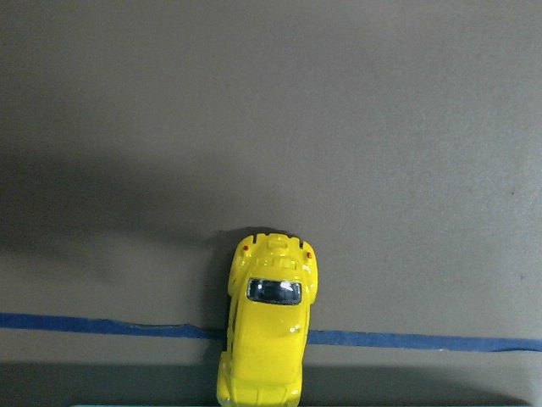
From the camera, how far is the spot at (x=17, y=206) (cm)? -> 21.2 centimetres
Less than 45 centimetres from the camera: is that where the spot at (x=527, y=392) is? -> yep
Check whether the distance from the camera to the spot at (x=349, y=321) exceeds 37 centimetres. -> nope
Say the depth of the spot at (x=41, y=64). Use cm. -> 19.4 centimetres
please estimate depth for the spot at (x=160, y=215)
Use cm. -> 21.4 centimetres
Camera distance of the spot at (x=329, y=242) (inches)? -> 8.6 inches
